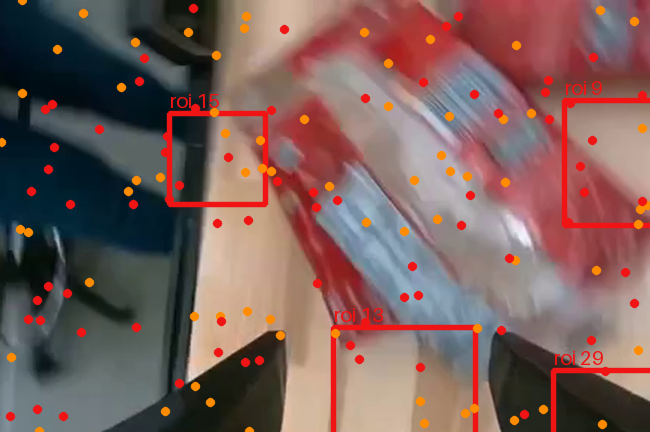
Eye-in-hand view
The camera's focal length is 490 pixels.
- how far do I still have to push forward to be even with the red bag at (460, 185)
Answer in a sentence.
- Measured along the approach axis, the fingertips are short of the red bag at (460, 185) by 15.2 cm.
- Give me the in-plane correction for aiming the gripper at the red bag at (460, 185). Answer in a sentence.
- To line the gripper up with the red bag at (460, 185), it should move 4.9 cm right and 0.9 cm up.
